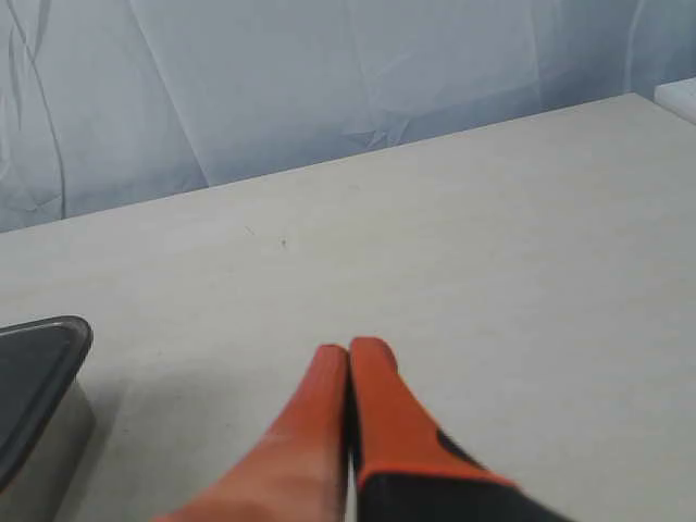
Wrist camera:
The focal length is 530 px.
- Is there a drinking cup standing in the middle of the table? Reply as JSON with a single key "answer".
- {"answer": "no"}
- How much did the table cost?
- The photo can't tell us what the table cost.
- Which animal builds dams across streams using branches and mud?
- The beaver
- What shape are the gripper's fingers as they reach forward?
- Tapered, with rounded tips
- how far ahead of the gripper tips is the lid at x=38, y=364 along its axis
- 6.9in
